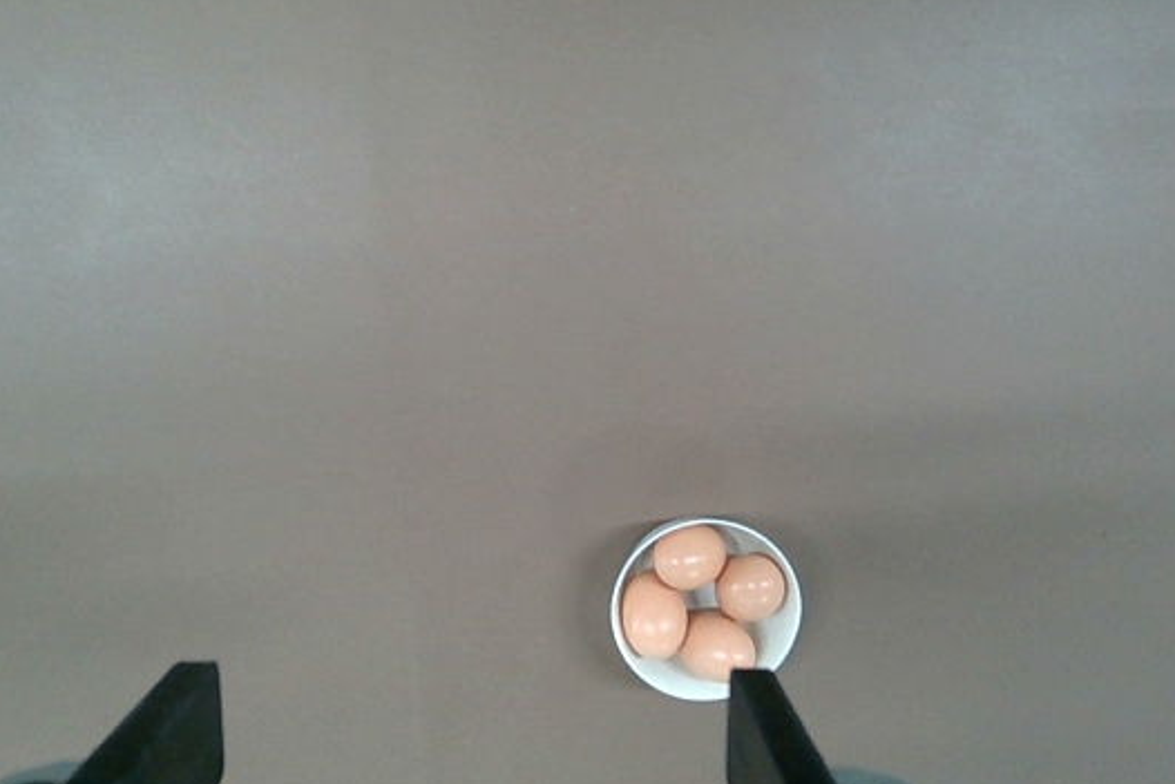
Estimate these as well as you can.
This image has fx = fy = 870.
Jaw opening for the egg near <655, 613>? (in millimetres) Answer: I'd say 40 millimetres.
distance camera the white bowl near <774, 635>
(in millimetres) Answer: About 545 millimetres.
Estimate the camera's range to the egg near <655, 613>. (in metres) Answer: About 0.536 metres from the camera.
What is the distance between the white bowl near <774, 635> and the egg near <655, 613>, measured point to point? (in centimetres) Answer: Roughly 7.9 centimetres.
